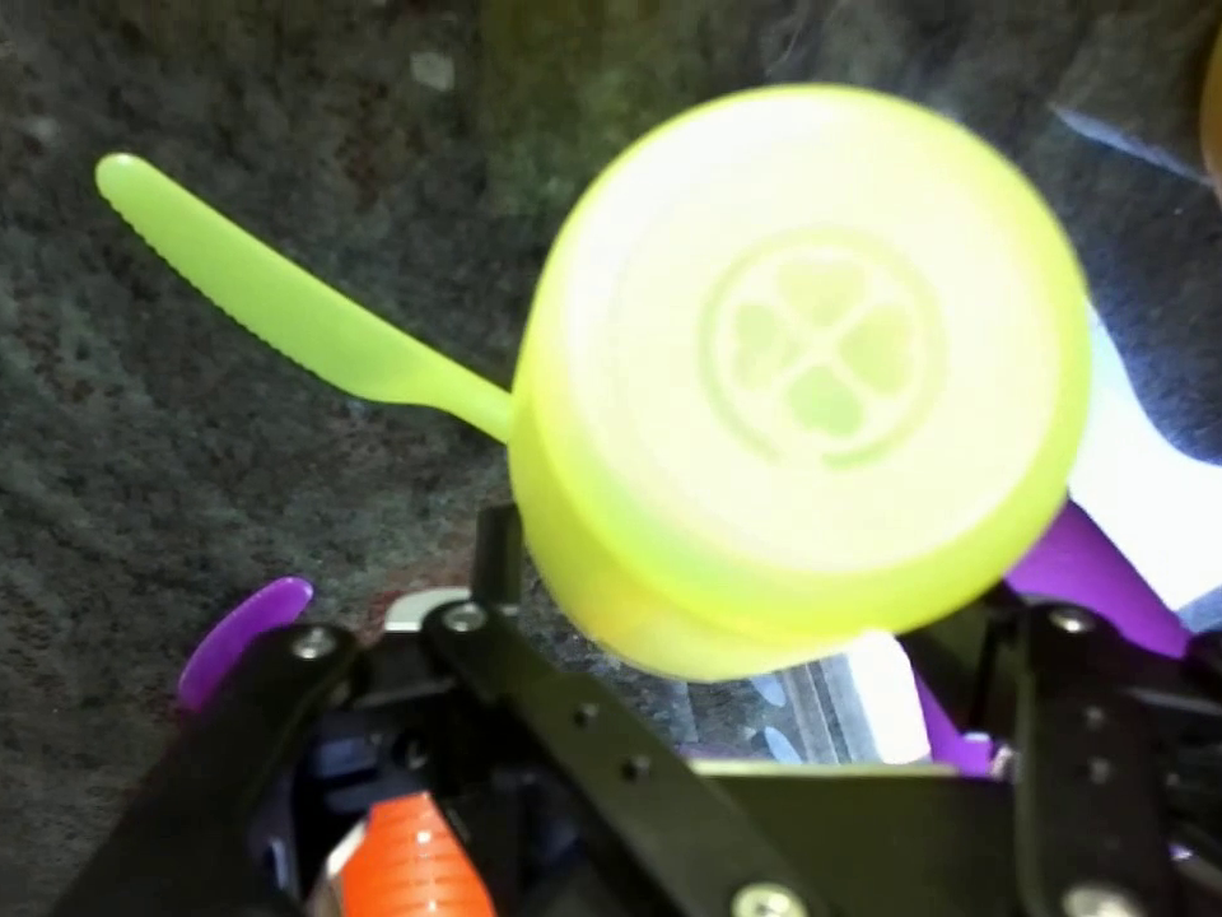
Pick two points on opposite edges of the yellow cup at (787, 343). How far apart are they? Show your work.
Real size ≈ 5.5 cm
Endpoints: (723, 99), (863, 632)
Size in pixels = √((863 - 723)² + (632 - 99)²) = 551 px
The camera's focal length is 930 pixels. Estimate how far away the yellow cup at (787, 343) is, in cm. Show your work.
Depth = focal length · real size / size in pixels = 930 · 5.5 / 551 = 9.3 cm
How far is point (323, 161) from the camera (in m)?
0.172
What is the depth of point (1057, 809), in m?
0.080
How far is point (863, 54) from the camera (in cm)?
16.5
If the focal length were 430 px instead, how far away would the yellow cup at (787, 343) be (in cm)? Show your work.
Depth = focal length · real size / size in pixels = 430 · 5.5 / 551 = 4.3 cm
